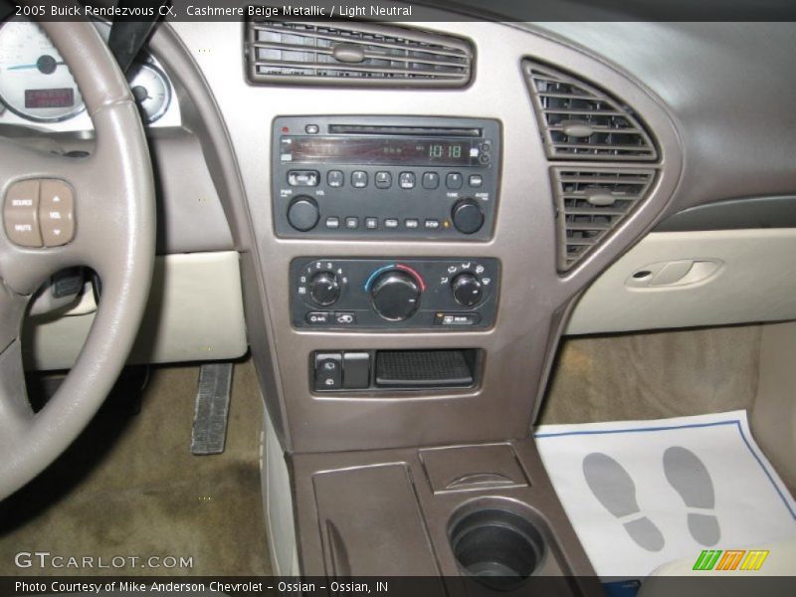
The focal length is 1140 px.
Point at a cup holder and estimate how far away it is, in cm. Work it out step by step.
Pixel: (497, 547)
Endpoints: (451, 529), (540, 564)
Size in the image = √((540 − 451)² + (564 − 529)²) = 96 px
Actual size ≈ 9.1 cm
Depth = focal length × actual size ÷ size in the image = 1140 × 9.1 ÷ 96 = 108.1 cm
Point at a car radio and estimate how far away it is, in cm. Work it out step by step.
Pixel: (385, 176)
Endpoints: (272, 176), (497, 178)
Size in the image = √((497 − 272)² + (178 − 176)²) = 225 px
Actual size ≈ 19.2 cm
Depth = focal length × actual size ÷ size in the image = 1140 × 19.2 ÷ 225 = 97.3 cm
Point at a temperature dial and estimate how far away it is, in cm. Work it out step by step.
Pixel: (395, 295)
Endpoints: (394, 270), (397, 320)
Size in the image = √((397 − 394)² + (320 − 270)²) = 50 px
Actual size ≈ 4.5 cm
Depth = focal length × actual size ÷ size in the image = 1140 × 4.5 ÷ 50 = 102.6 cm
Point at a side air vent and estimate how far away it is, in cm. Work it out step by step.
Pixel: (355, 56)
Endpoints: (248, 50), (471, 62)
Size in the image = √((471 − 248)² + (62 − 50)²) = 223 px
Actual size ≈ 18.3 cm
Depth = focal length × actual size ÷ size in the image = 1140 × 18.3 ÷ 223 = 93.6 cm
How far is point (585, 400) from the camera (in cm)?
151.1
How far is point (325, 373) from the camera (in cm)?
107.7
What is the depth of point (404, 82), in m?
0.944
